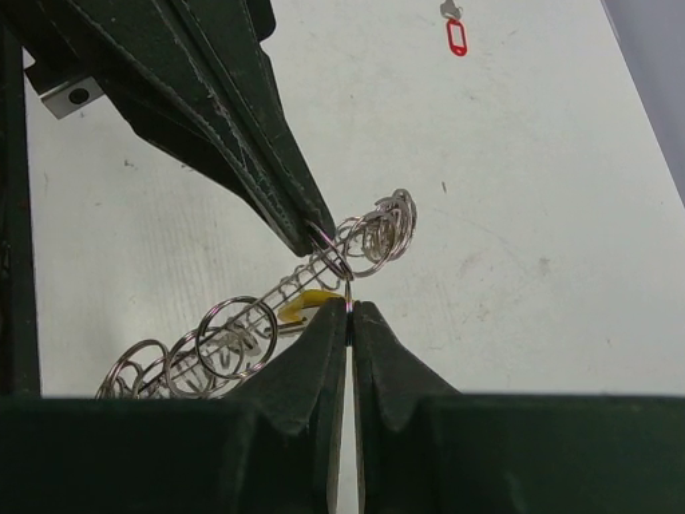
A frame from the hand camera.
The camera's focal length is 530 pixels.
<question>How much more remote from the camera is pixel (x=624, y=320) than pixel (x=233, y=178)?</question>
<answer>About 15.1 inches.</answer>
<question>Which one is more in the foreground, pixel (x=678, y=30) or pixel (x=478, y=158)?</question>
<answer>Pixel (x=478, y=158).</answer>
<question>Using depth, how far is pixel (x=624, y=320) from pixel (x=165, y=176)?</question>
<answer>About 18.4 inches.</answer>
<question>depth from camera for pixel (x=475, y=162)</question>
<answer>About 21.0 inches.</answer>
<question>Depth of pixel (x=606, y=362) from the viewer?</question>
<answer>About 20.2 inches.</answer>
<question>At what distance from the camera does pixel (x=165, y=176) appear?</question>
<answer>About 16.1 inches.</answer>
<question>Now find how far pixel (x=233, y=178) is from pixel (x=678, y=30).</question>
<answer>About 28.2 inches.</answer>
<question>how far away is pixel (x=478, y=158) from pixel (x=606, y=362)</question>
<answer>About 9.4 inches.</answer>
